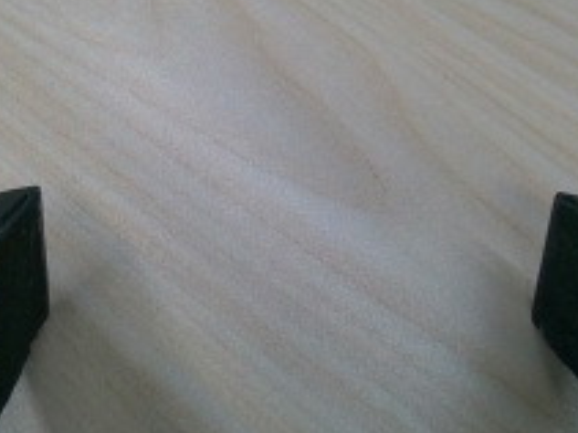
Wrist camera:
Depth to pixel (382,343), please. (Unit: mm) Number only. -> 103
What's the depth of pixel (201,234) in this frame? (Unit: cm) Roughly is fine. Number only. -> 11
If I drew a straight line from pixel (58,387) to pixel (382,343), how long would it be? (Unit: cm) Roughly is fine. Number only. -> 5
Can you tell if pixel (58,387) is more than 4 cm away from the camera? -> Yep
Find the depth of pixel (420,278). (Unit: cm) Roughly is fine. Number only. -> 11
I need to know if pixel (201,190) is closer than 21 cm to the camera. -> Yep
